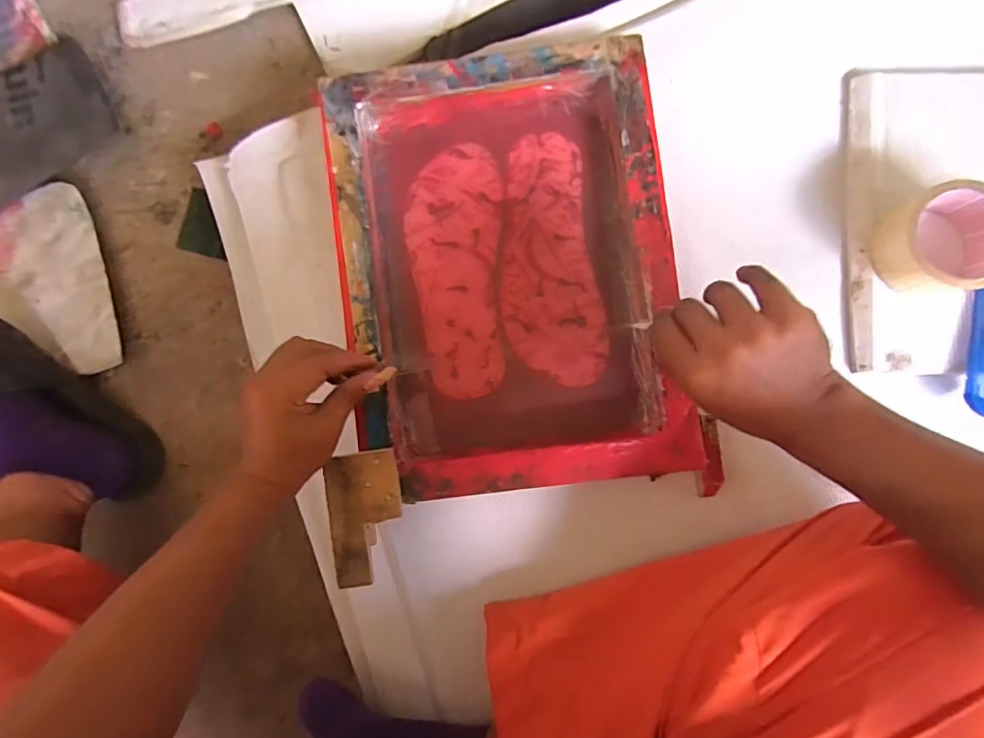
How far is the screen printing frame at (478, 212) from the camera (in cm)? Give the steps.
Edges: (498, 49), (551, 486)
True size ≈ 41.7 cm
Apparent size = √((551 - 498)² + (486 - 49)²) = 440 px
Focal length ≈ 510 px
Depth = focal length × true size / apparent size = 510 × 41.7 / 440 = 48.3 cm
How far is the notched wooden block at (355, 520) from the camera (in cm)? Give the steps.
Edges: (354, 453), (370, 585)
True size ≈ 11.9 cm
Apparent size = √((370 - 354)² + (585 - 453)²) = 133 px
Depth = focal length × true size / apparent size = 510 × 11.9 / 133 = 45.6 cm
